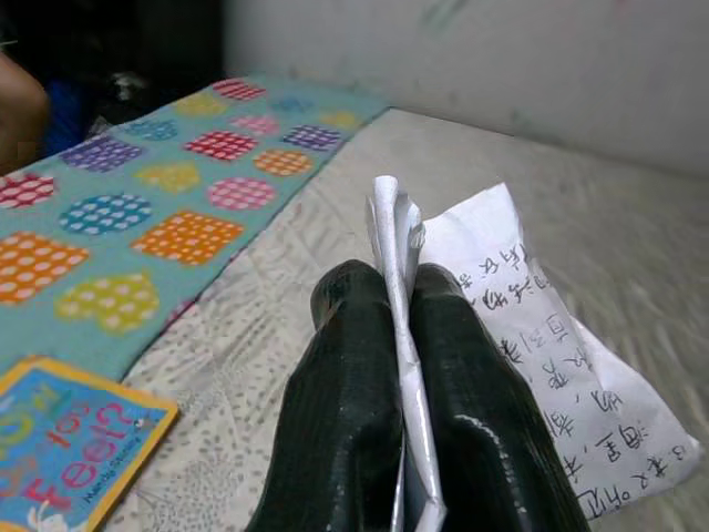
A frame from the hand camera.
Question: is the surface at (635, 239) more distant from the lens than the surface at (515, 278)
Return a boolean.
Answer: true

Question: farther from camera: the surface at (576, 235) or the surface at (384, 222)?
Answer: It would be the surface at (576, 235).

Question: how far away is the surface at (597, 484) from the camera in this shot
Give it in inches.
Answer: Around 4.1 inches.

